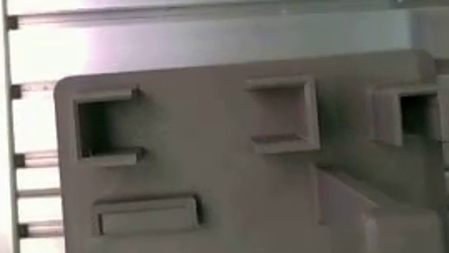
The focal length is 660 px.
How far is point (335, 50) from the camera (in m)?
0.381
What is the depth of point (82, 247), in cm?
36.9
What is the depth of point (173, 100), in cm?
37.2
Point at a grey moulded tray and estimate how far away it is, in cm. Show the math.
Pixel: (300, 170)
Edges: (66, 226), (444, 200)
Span in the image = √((444 - 66)² + (226 - 200)²) = 379 px
True span ≈ 21.5 cm
Depth = focal length × true span / span in the image = 660 × 21.5 / 379 = 37.4 cm
